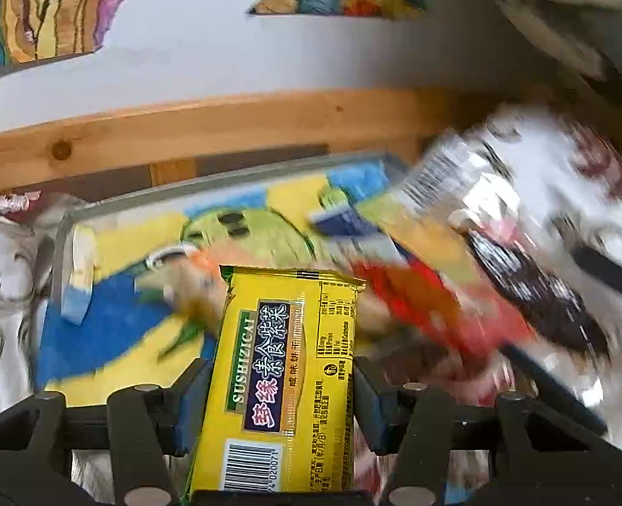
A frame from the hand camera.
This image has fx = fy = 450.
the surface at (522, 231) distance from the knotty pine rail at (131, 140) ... 36.6 centimeters.
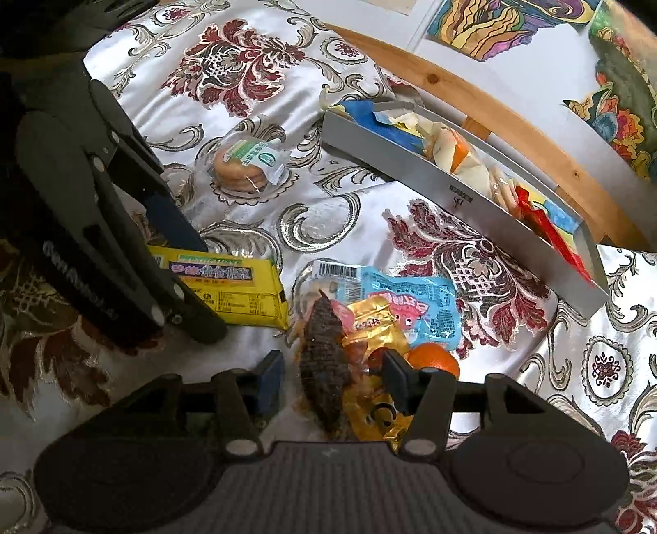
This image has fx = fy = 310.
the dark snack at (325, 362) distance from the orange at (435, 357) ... 6.6 centimeters.
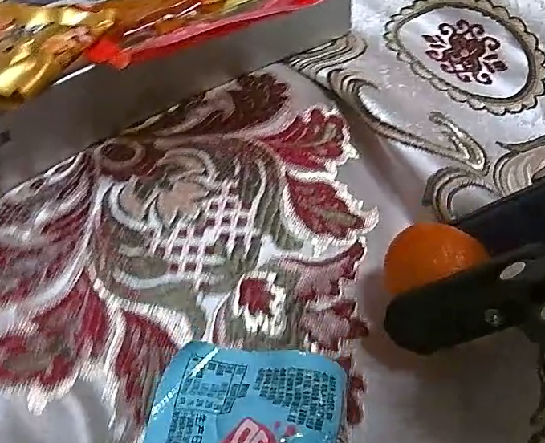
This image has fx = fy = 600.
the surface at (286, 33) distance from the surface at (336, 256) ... 11.0 centimeters.
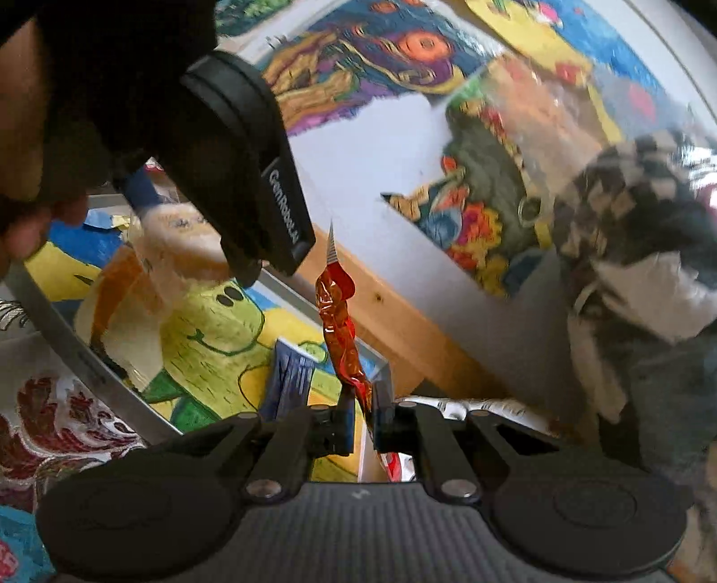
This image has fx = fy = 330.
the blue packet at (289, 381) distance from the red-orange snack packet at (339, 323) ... 12.6 centimeters.
